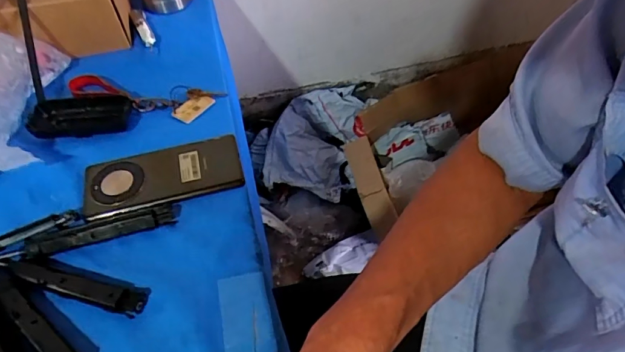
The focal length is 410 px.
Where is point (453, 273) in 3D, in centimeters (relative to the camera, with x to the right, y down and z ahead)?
(10.9, 7.6, 32.3)

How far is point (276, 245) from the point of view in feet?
3.339

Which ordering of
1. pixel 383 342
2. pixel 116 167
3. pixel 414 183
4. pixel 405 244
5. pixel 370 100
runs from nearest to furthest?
pixel 383 342, pixel 405 244, pixel 116 167, pixel 414 183, pixel 370 100

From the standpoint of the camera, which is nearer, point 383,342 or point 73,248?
point 383,342

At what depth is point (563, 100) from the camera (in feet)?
0.947

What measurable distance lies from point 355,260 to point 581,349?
2.422 feet

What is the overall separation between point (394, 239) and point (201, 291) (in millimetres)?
176

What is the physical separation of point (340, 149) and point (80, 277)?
2.592 feet

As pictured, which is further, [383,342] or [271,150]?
[271,150]

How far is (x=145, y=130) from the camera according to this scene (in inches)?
19.04

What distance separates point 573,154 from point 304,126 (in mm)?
756

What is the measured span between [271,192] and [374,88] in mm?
381

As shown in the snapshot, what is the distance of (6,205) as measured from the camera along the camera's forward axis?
0.431 meters

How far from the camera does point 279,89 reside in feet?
3.355

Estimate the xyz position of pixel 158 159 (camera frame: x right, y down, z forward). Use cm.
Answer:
(-16.8, -1.8, 45.3)

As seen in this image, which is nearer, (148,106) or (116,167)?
(116,167)

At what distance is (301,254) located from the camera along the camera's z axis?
1.060 meters

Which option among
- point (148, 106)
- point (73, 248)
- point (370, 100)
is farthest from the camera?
point (370, 100)

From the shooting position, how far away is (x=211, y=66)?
620 millimetres

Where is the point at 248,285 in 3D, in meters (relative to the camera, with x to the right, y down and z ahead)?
(-0.058, 0.098, 0.373)

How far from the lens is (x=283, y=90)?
1.024m

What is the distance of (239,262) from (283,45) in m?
0.725

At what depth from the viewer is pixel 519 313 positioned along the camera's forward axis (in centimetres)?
41.0
